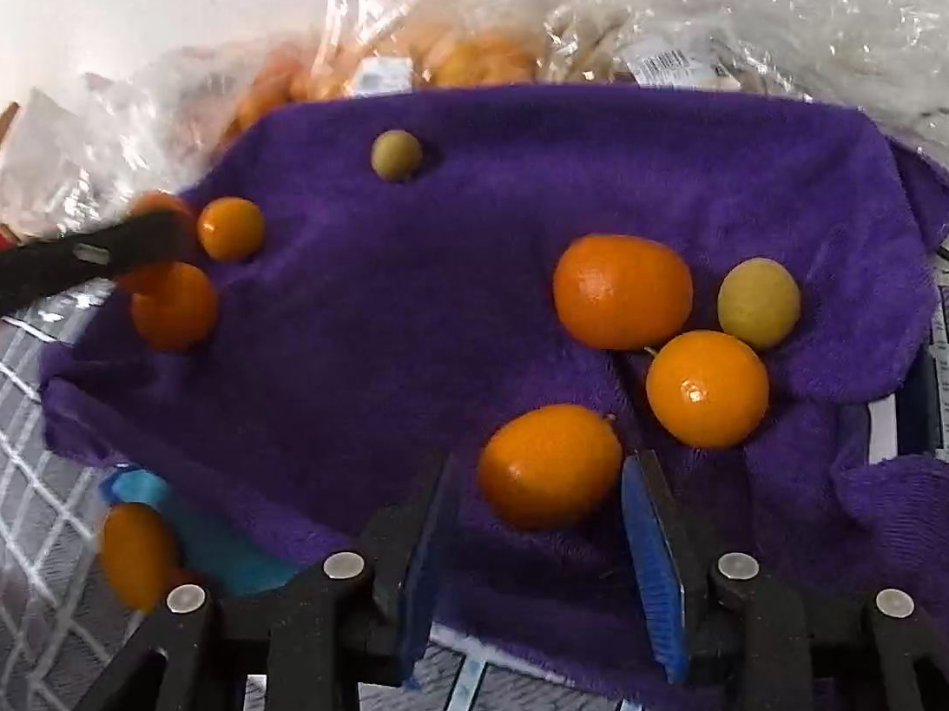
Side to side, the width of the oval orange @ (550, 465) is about 3 cm.
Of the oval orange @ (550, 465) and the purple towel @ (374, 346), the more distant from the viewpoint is the purple towel.
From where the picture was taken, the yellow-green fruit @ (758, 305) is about 15 cm away.
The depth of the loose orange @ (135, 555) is 13 cm.
